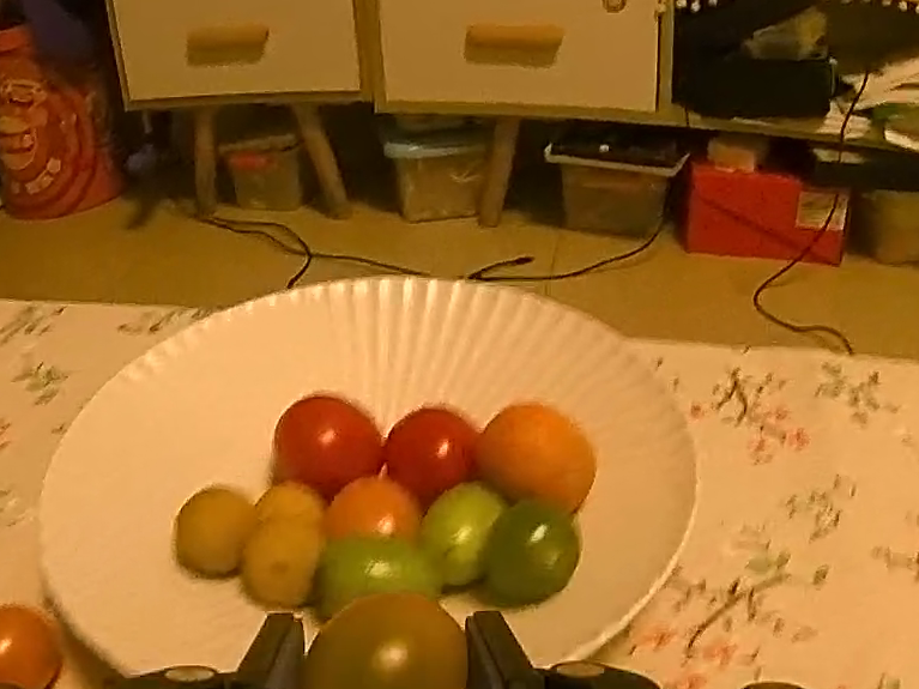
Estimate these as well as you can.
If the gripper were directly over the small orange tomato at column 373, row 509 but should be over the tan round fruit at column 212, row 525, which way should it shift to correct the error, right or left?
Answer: left
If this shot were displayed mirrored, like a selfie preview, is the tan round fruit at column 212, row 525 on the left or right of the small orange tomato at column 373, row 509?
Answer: right
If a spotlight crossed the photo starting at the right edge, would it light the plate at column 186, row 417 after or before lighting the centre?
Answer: after
